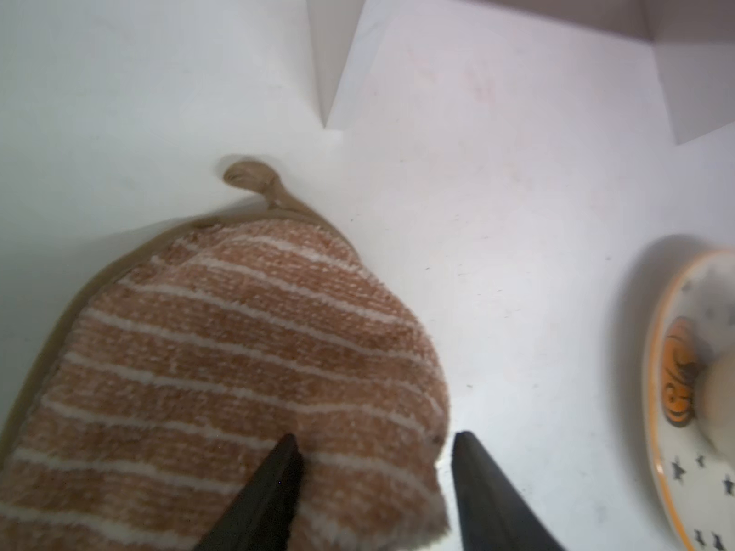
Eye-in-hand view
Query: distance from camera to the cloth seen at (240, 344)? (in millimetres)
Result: Around 116 mm.
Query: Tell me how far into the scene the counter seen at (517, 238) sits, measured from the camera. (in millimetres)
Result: 196 mm.
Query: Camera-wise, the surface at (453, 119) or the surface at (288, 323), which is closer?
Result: That's the surface at (288, 323).
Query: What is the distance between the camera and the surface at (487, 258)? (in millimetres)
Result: Estimated at 186 mm.
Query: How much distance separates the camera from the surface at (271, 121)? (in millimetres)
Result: 158 mm or so.
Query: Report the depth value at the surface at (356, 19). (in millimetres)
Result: Maybe 109 mm.
